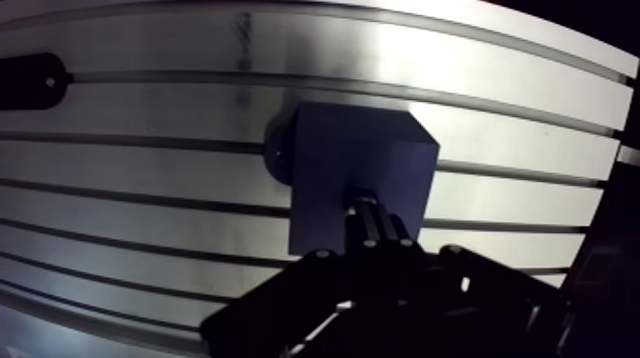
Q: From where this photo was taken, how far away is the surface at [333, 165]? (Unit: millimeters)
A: About 184 millimeters from the camera.
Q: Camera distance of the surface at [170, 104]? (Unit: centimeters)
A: The camera is 24 centimeters from the surface at [170, 104].
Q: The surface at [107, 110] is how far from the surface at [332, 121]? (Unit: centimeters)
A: Just about 17 centimeters.
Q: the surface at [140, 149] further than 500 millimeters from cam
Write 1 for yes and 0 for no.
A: 0
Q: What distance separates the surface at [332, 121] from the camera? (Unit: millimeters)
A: Maybe 201 millimeters.
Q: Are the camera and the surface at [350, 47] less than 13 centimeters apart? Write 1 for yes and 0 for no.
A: 0
